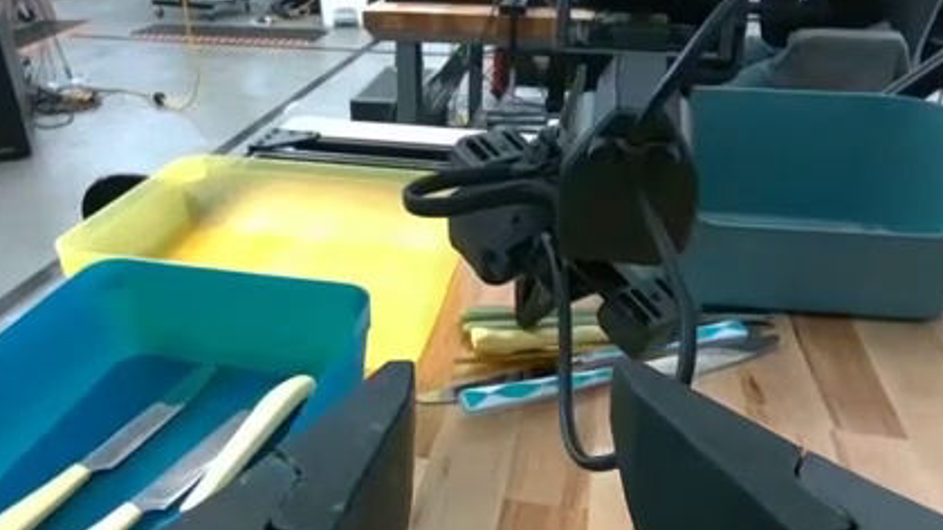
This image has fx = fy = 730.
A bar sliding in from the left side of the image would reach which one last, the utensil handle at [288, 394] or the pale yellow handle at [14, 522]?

the utensil handle

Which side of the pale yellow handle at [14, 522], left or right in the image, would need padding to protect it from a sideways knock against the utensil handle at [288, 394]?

right

